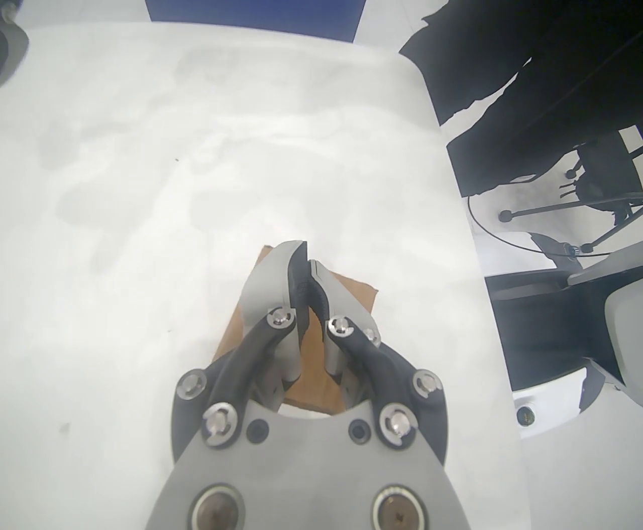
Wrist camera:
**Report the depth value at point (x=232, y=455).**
about 5.4 centimetres

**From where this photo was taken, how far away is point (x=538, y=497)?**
about 89.2 centimetres

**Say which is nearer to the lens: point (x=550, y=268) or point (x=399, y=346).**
point (x=399, y=346)

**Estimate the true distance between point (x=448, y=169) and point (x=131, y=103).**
about 39.4 centimetres

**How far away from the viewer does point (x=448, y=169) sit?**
about 31.5 centimetres

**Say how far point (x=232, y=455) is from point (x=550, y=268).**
about 101.6 centimetres

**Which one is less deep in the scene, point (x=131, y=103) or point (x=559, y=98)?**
point (x=131, y=103)

